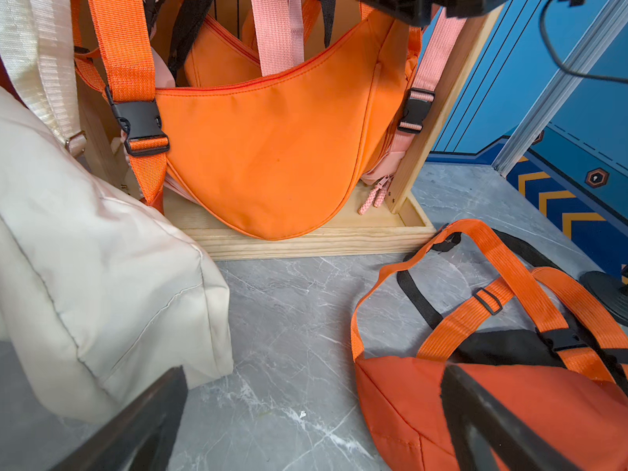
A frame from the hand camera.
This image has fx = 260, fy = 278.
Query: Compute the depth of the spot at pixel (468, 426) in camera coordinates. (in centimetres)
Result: 8.2 cm
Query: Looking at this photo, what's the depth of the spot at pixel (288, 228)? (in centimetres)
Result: 29.8 cm
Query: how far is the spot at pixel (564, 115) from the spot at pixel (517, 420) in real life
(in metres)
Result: 0.961 m
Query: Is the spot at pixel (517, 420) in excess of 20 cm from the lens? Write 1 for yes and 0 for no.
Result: 0
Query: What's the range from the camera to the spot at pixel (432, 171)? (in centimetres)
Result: 72.8 cm
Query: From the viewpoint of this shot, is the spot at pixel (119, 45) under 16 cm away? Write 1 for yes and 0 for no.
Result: 0
